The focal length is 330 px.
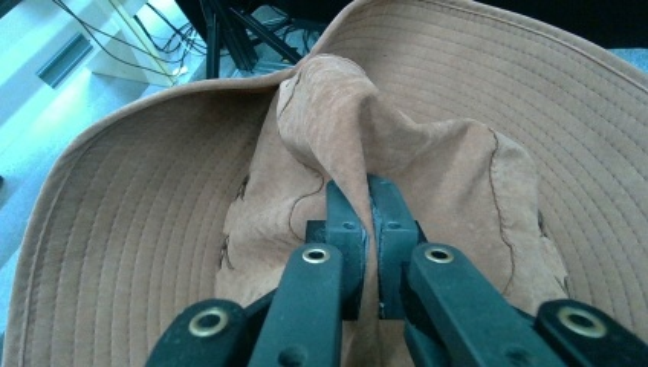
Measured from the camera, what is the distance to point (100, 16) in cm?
114.6

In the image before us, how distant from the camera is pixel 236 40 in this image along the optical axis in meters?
1.277

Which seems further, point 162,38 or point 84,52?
point 162,38

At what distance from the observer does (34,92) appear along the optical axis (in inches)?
41.70

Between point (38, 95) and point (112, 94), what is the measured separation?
53.7 centimetres

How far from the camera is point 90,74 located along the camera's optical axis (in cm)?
169.7

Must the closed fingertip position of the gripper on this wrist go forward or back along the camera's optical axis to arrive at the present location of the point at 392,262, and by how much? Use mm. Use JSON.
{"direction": "back", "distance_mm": 30}

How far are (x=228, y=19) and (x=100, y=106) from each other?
83.4cm

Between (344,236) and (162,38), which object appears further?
(162,38)

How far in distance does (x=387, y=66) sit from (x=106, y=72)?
1.864 metres

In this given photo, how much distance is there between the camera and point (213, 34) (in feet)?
3.850

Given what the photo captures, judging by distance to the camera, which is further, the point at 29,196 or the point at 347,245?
the point at 29,196

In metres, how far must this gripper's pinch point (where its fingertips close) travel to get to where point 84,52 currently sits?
1.407

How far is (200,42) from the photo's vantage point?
153.9 centimetres

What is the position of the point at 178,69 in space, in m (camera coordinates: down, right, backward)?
(-0.520, -0.663, -1.512)

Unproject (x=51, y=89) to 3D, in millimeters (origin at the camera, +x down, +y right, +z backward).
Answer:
(-312, -907, -1097)

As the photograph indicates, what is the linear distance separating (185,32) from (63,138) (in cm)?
73.8

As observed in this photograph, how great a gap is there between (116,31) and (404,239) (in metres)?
1.508

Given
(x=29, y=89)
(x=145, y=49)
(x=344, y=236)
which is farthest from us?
(x=145, y=49)

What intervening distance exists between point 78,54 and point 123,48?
23.8 centimetres

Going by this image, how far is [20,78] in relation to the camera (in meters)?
1.012

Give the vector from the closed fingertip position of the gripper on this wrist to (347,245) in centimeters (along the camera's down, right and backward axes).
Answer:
(0.9, -0.4, 3.0)

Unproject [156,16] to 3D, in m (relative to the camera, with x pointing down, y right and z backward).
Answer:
(-0.728, -0.724, -1.433)

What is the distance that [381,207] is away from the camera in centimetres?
9.1

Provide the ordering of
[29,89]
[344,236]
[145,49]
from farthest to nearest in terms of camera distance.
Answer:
[145,49] → [29,89] → [344,236]

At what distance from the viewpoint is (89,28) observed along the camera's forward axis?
112.6cm
